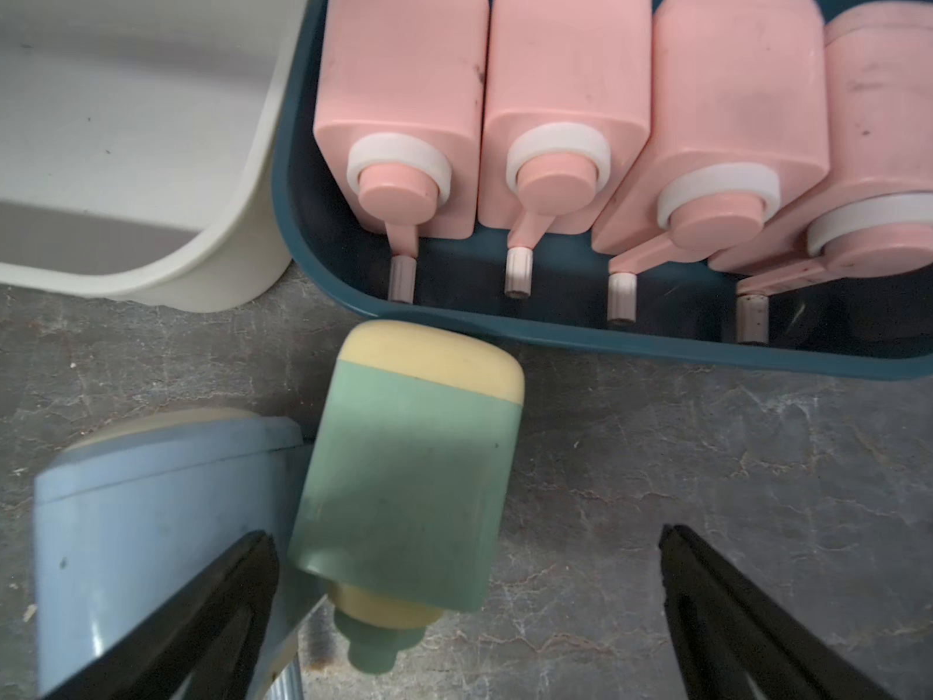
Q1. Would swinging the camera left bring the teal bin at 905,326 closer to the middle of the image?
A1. no

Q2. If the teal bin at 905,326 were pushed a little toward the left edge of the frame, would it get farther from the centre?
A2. no

